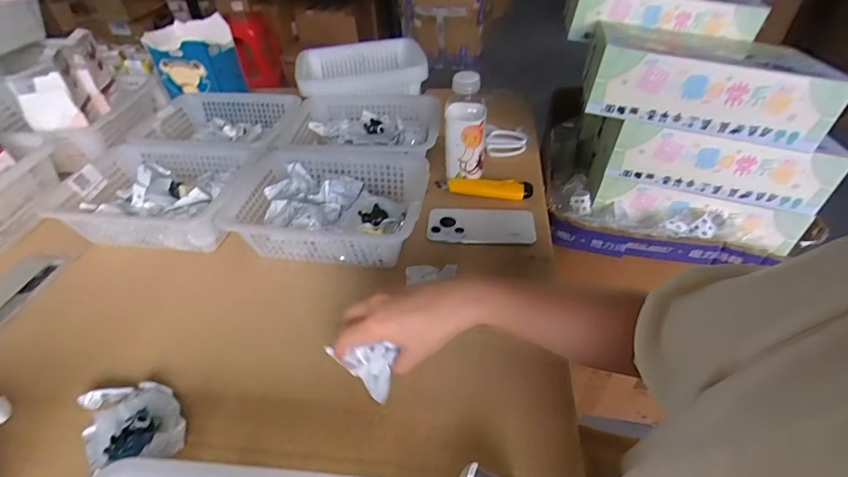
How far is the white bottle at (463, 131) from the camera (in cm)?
67.5
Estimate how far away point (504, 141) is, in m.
0.801
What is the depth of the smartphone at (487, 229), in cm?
63.7
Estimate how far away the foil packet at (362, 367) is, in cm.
44.3
